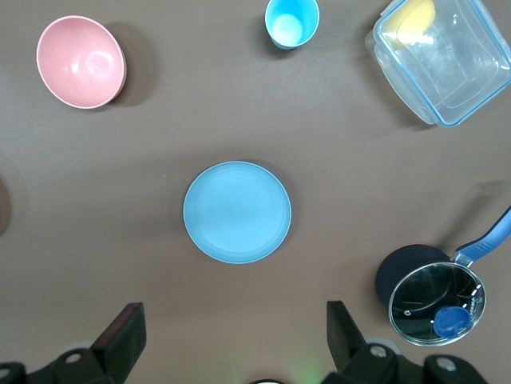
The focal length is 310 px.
| the light blue plate width (inches) | 8.0 |
